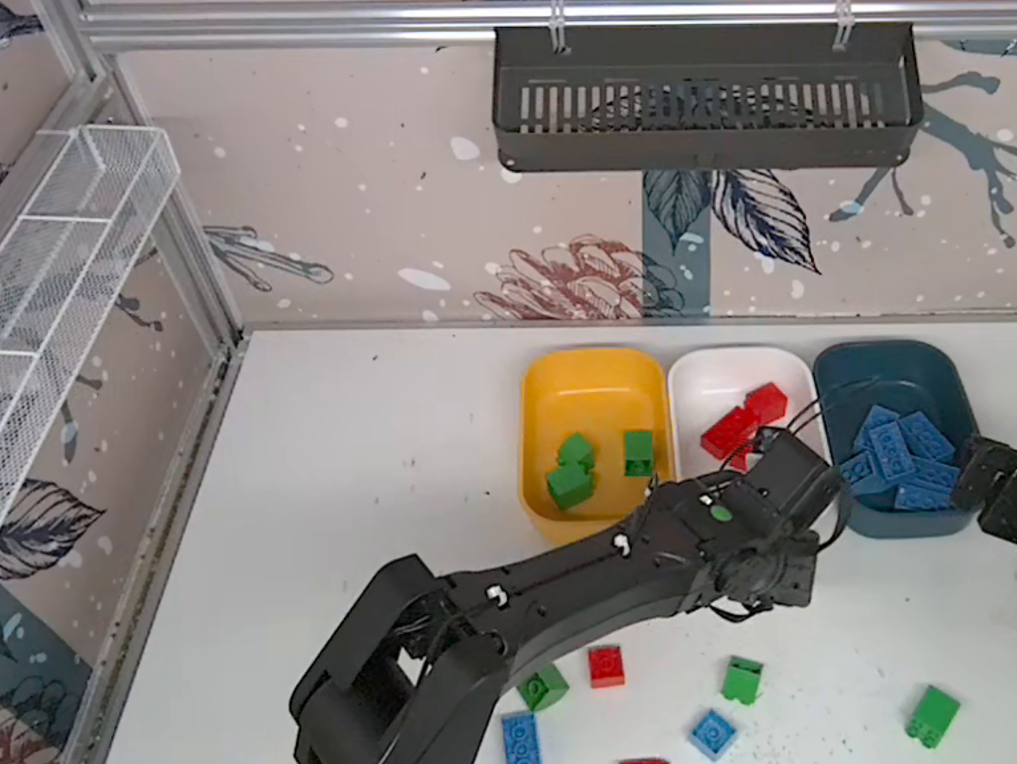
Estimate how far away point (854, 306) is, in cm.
126.8
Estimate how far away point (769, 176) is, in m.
1.13
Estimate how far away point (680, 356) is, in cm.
110.6
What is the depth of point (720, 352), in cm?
110.8
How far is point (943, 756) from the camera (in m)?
0.88
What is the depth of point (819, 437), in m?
1.03
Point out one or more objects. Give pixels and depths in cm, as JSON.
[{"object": "black hanging wire basket", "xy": [834, 108], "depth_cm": 107.8}]
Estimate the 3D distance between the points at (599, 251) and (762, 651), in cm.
53.3
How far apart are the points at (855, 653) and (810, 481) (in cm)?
32.2
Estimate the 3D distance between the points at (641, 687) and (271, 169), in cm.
71.1
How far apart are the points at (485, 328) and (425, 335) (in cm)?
7.8
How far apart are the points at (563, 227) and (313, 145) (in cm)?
29.9
